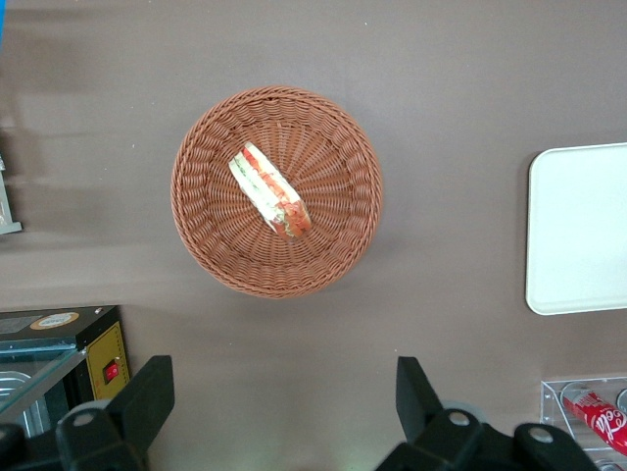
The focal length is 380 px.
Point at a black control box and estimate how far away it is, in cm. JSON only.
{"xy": [88, 353], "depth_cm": 51.6}
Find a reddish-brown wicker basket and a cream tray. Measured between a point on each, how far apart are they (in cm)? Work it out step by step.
Reddish-brown wicker basket: pixel (332, 235), depth ~ 58.1 cm
Cream tray: pixel (583, 231), depth ~ 59.7 cm
Offset across the image ~ 39.8 cm
Depth offset = 59.7 - 58.1 = 1.6 cm
Distance = sqrt(offset across the image**2 + depth offset**2) = sqrt(39.8**2 + 1.6**2) = 39.8 cm
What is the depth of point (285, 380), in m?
0.642
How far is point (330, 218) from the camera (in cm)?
57.8
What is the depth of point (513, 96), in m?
0.557
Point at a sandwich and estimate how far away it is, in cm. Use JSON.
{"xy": [269, 190], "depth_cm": 46.8}
